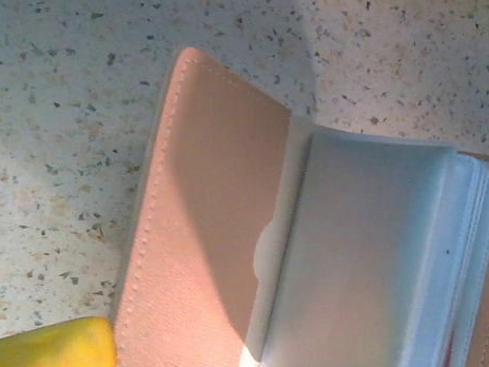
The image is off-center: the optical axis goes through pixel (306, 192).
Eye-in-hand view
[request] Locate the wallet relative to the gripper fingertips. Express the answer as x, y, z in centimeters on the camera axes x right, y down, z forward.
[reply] (0.4, 0.3, 4.6)
